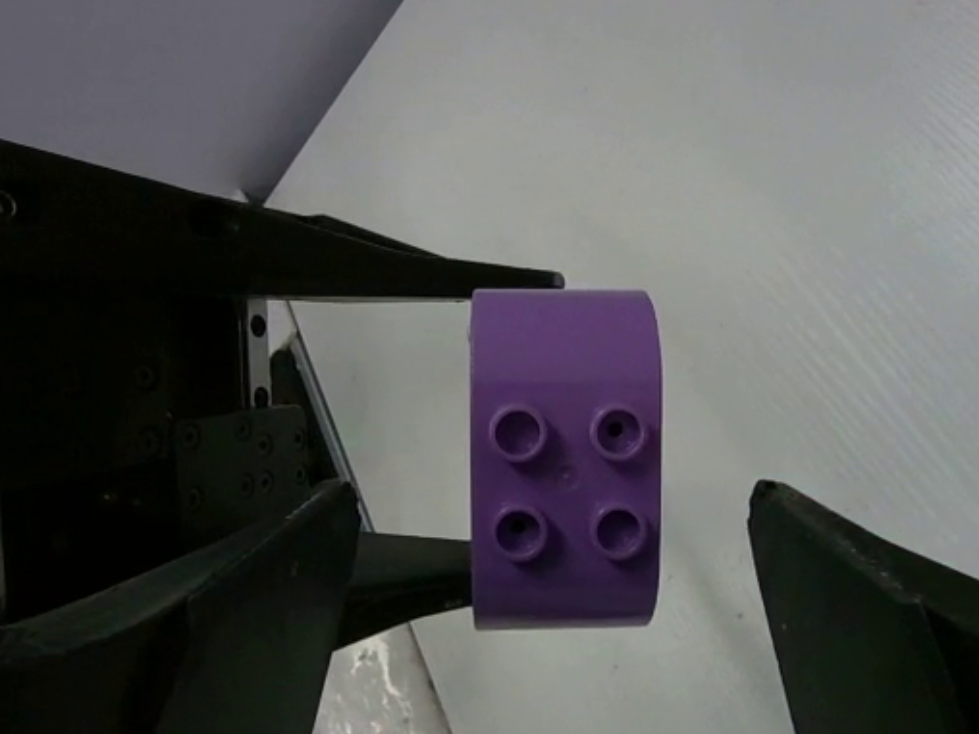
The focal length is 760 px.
Estimate the left/right move needed to align the gripper with the purple brick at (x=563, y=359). right by 2 millimeters
